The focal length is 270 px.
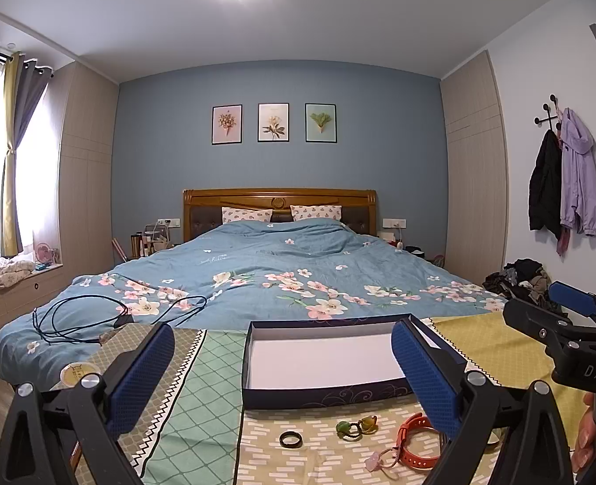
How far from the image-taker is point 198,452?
0.617ft

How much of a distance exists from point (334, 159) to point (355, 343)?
7.472ft

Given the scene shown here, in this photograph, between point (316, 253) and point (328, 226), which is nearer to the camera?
point (316, 253)

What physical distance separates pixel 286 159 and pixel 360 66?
132.4cm

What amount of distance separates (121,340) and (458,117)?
3.017 meters

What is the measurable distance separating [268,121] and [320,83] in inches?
26.28

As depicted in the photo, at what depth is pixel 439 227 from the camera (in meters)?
2.609

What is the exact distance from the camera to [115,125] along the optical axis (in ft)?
7.669

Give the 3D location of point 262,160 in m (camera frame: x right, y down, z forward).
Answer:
(-0.326, -0.773, 2.465)

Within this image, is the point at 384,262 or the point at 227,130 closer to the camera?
the point at 384,262

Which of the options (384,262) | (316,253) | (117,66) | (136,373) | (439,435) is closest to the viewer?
(136,373)

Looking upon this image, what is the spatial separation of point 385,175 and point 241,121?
4.923 ft

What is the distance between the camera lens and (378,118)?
243.8 cm

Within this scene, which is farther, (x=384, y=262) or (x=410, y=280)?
(x=384, y=262)

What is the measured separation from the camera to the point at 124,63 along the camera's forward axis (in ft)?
6.094

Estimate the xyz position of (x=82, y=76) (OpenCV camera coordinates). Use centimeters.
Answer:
(-203.9, -161.8, 159.3)

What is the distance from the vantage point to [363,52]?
2.101 metres

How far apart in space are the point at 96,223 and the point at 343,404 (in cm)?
287.4

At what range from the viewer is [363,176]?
2.514m

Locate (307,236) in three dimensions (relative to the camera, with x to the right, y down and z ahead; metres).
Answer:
(0.073, -0.047, 2.049)

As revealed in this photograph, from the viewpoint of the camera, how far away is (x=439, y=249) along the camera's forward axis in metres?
2.645

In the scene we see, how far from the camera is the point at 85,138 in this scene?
1.876 metres

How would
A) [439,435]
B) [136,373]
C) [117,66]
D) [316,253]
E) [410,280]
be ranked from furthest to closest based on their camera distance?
[117,66]
[316,253]
[410,280]
[439,435]
[136,373]
